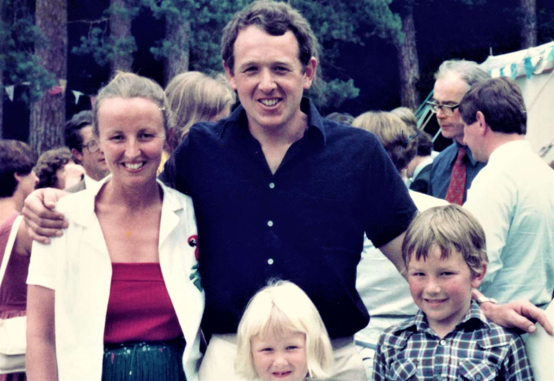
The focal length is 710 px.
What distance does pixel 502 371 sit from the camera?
2334 mm

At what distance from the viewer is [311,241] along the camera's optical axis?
248cm

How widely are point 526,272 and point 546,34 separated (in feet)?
44.6

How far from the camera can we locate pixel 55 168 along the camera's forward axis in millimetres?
6008

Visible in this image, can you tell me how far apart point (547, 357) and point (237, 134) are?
4.29 ft

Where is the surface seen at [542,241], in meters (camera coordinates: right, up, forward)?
(1.21, -0.23, 3.23)

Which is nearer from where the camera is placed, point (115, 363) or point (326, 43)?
point (115, 363)

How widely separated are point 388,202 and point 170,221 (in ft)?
2.60

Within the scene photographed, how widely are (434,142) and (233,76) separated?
11.3 meters

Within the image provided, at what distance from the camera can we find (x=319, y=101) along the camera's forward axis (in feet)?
45.9

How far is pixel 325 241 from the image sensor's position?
98.0 inches

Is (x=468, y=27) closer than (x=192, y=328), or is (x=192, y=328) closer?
(x=192, y=328)

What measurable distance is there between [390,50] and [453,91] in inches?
461

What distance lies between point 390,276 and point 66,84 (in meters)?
11.2

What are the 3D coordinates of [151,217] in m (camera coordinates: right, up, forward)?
(-0.46, -0.10, 2.57)

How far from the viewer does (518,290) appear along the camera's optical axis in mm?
3232

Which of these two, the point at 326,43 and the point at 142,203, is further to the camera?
the point at 326,43

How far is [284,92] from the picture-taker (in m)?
2.52

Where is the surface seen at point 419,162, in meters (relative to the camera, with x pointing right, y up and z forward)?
(1.30, 0.25, 6.43)

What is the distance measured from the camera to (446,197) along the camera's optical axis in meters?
4.58

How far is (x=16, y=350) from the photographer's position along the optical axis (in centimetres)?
301
